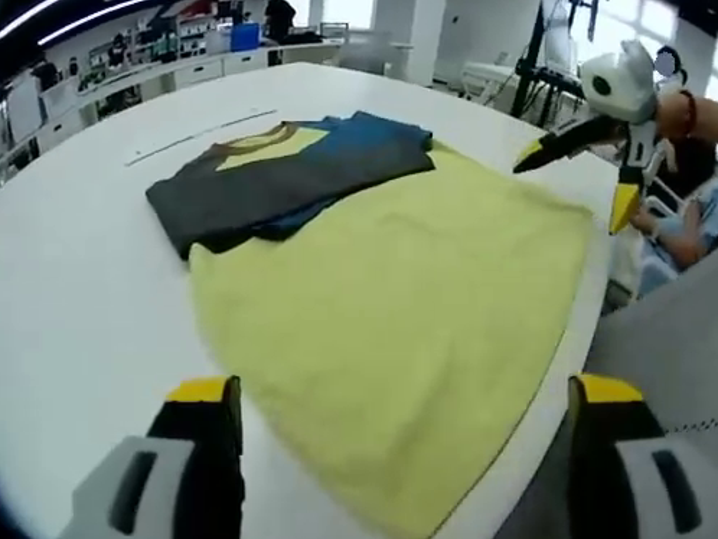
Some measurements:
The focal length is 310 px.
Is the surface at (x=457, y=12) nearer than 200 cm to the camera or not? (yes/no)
No.

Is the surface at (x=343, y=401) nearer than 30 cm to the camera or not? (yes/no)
Yes.

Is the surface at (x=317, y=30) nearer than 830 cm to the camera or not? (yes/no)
Yes.

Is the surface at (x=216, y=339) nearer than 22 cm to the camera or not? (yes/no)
Yes.

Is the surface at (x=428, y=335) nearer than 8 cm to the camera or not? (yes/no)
No.

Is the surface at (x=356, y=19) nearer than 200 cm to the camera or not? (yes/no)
No.

